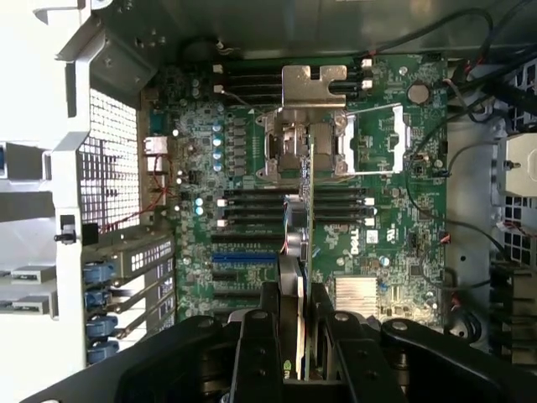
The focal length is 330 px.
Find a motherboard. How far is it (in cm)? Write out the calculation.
Position in the image: (233, 180)
Opposite edges: (169, 191), (445, 191)
Size in the image = 445 − 169 = 276 px
Physical size ≈ 28.6 cm
Depth = focal length × physical size / size in the image = 330 × 28.6 / 276 = 34.2 cm
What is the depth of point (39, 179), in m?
0.38
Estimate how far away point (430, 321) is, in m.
0.34
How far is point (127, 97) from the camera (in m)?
0.30
